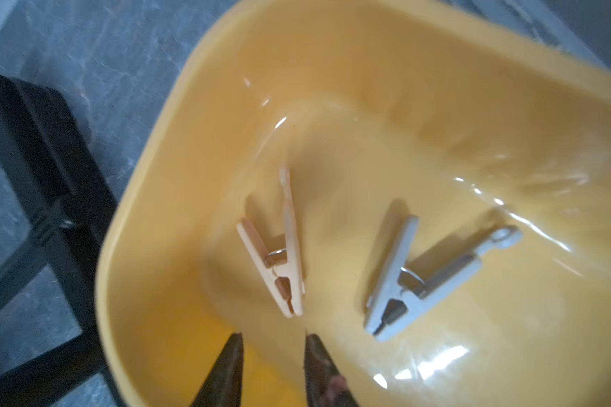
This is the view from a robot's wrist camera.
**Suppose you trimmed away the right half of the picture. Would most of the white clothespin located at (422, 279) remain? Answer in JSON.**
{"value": "no"}

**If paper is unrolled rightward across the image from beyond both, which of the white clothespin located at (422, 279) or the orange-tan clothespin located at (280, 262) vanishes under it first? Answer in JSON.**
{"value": "the orange-tan clothespin"}

